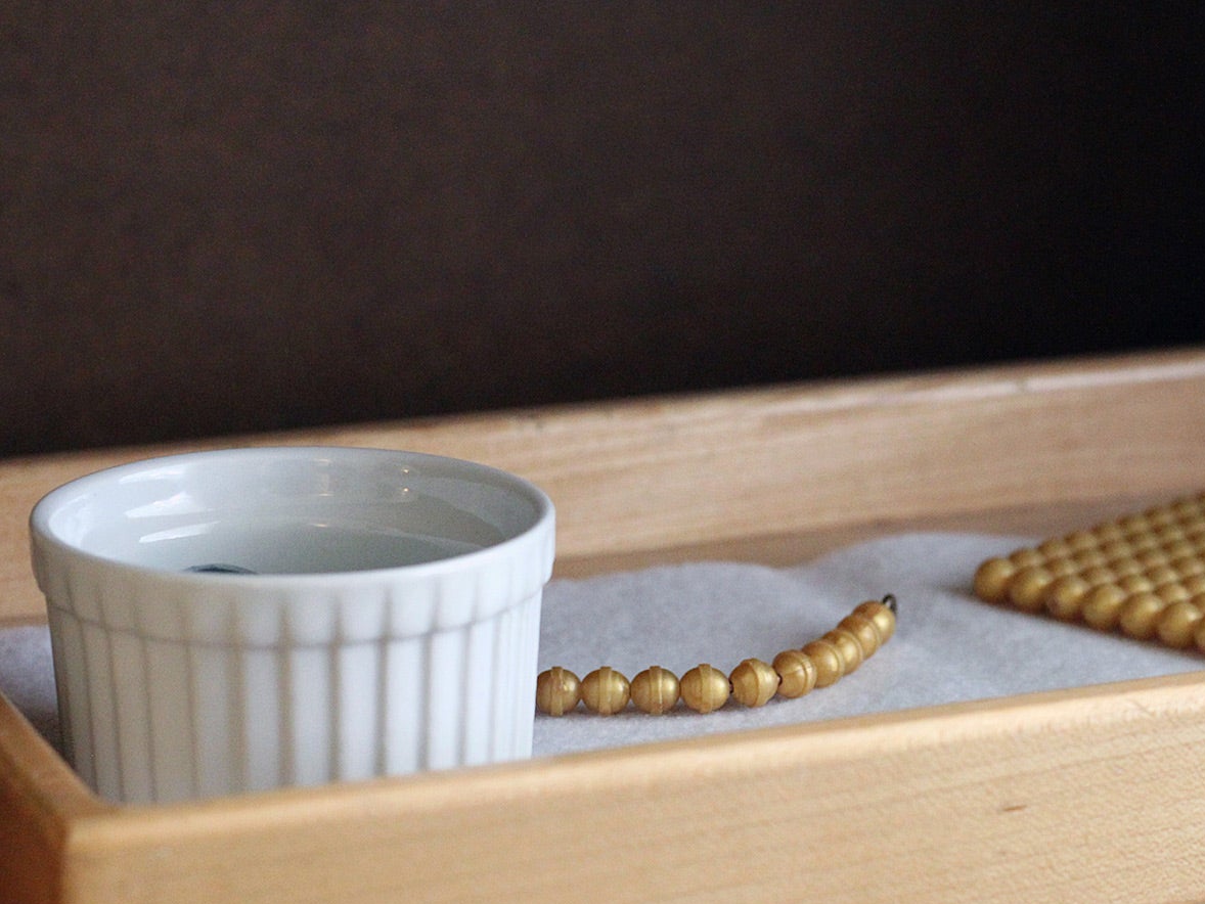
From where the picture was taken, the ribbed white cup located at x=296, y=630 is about 40 centimetres away.
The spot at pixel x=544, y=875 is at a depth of 40 centimetres.
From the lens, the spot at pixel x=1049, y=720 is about 42 centimetres away.
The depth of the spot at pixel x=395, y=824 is 39 centimetres.
